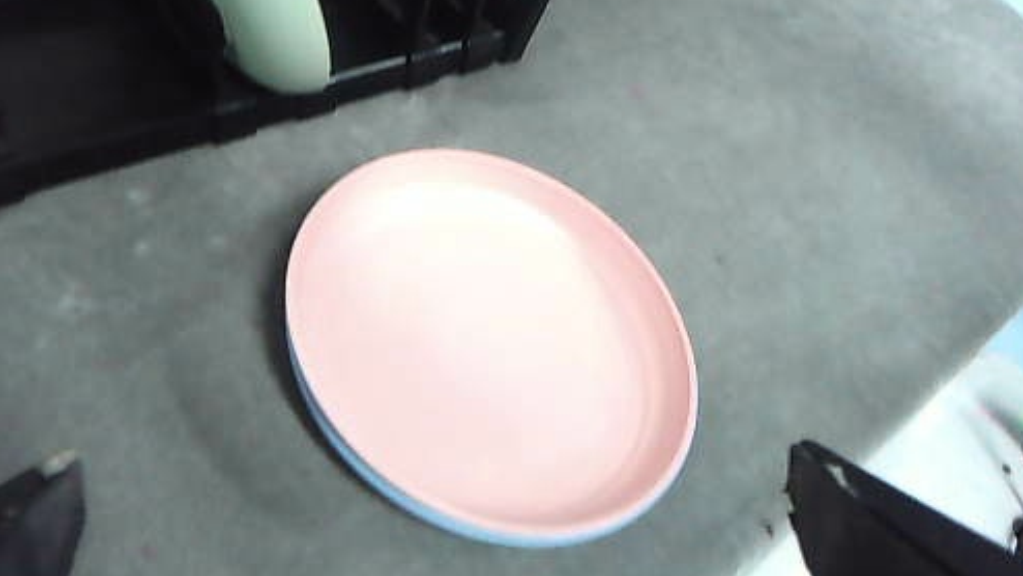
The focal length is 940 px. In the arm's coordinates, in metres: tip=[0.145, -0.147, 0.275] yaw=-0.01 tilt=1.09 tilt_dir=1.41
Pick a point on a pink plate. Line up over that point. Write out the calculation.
Pink plate: at (489, 342)
Going straight down, the gripper lands: below the image
Error right in the image ≈ 0.093 m
Error up in the image ≈ 0.205 m
Image right, in the arm's axes = (cos(yaw), sin(yaw)) = (cos(-0.01), sin(-0.01)) = (1.000, -0.010)
Image up, in the arm's axes = (-sin(yaw), cos(yaw)) = (0.010, 1.000)
Move = error right × image right + error up × image up = 0.093 × (1.000, -0.010) + 0.205 × (0.010, 1.000) = (0.095, 0.204) m
Goal = tip + move = (0.145, -0.147) + (0.095, 0.204) = (0.240, 0.057) m
Distance to move = √(0.095² + 0.204²) = 0.225 m
Lined up before moving (within 0.02 m)? 0.225 ≥ 0.02, so no
